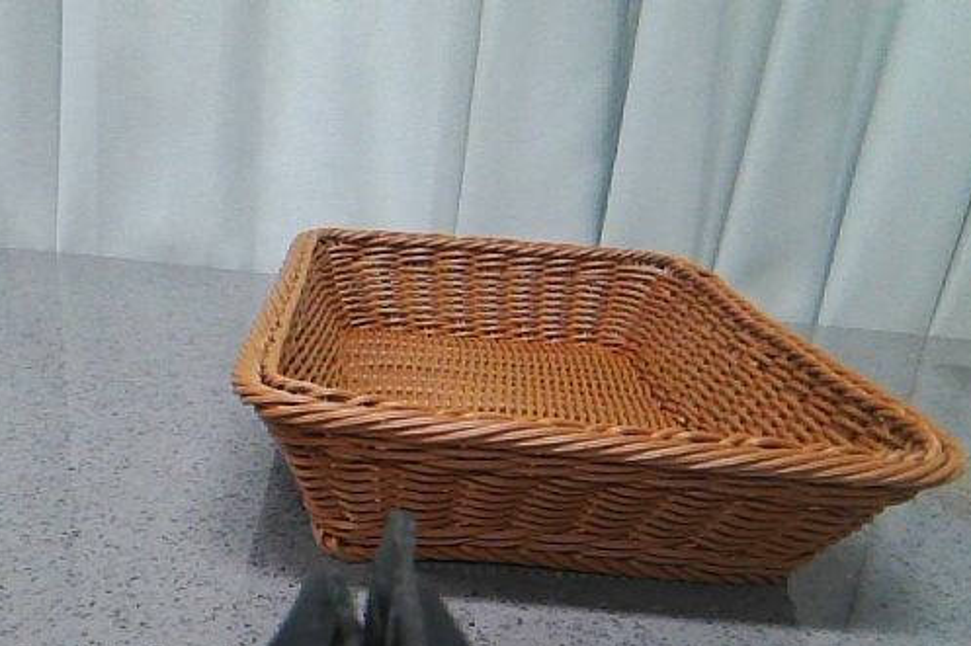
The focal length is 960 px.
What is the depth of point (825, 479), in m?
0.294
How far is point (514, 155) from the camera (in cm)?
74.2
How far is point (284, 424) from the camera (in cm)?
29.9
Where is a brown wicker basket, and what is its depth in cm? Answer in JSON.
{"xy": [563, 453], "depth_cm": 29.0}
